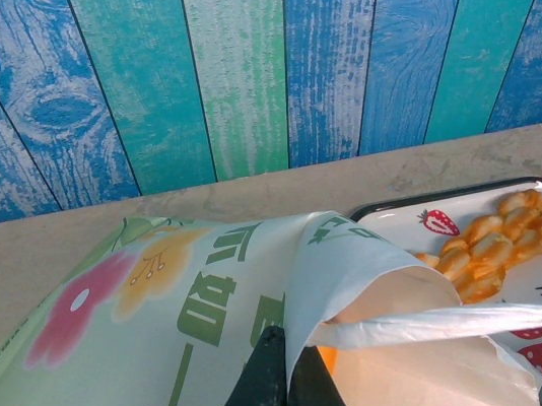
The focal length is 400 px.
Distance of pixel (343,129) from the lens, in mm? 496 mm, roughly.
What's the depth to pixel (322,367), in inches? The camera is 2.8 in from pixel (322,367).
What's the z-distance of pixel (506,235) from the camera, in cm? Its depth is about 36.8 cm.
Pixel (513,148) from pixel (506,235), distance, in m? About 0.190 m apart.
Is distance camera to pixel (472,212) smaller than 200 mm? no
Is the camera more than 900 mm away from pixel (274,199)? no
